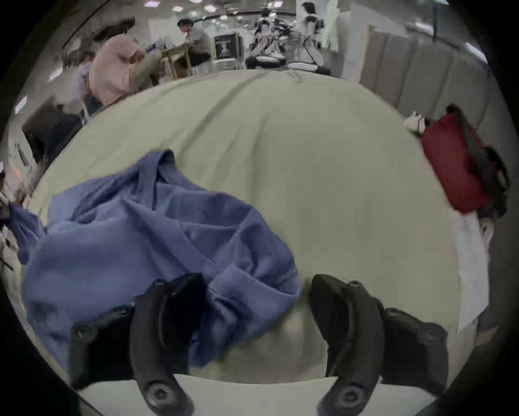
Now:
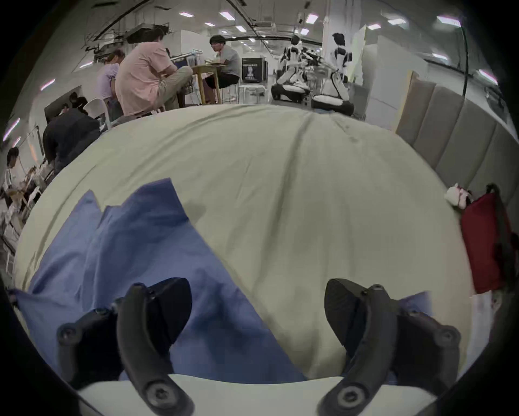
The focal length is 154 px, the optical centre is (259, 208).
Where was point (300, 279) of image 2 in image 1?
[209, 138]
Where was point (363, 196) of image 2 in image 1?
[285, 102]
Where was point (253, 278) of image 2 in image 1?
[178, 144]
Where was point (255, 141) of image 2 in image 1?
[205, 89]
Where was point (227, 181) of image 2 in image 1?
[177, 110]
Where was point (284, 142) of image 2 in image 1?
[228, 86]
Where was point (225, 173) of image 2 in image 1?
[176, 108]
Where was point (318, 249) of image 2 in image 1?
[228, 124]
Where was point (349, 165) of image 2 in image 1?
[282, 90]
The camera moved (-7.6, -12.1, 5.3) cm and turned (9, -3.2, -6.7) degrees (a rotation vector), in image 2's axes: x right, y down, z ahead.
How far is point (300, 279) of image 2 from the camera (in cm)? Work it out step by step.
Same point in image 1: (209, 138)
Lens distortion: too large to triangulate
Depth ≈ 12.1 cm
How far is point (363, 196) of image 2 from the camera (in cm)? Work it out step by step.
Same point in image 1: (285, 102)
Lens distortion: too large to triangulate
Depth ≈ 19.2 cm
